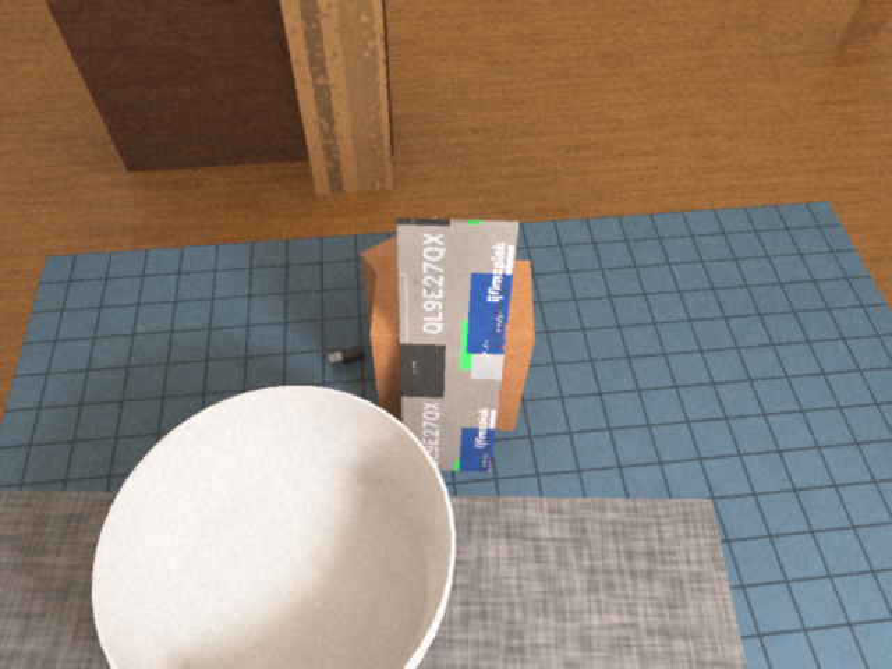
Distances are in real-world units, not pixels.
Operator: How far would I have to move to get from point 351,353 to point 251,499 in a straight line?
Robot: about 150 millimetres
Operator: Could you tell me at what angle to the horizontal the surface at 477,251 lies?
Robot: about 77 deg
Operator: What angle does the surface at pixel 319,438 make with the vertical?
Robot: about 11 deg
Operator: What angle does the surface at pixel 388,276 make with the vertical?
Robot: about 90 deg
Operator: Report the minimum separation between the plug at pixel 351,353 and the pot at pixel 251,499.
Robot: about 89 millimetres
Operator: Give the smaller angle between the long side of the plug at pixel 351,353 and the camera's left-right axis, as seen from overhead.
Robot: about 20 deg
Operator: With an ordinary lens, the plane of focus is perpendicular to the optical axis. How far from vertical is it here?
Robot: about 56 deg
